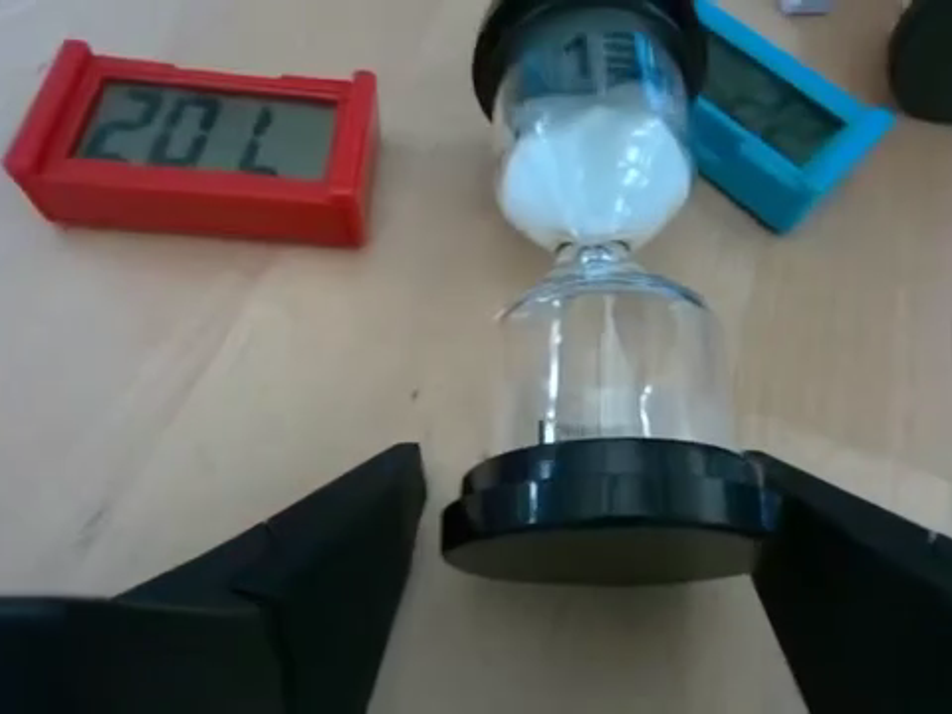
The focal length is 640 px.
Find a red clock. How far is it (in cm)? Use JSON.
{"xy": [161, 147], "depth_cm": 12.2}
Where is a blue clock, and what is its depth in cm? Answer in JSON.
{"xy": [788, 131], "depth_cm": 14.2}
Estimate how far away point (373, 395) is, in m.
0.118
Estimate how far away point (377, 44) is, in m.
0.157
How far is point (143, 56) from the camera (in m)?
0.147
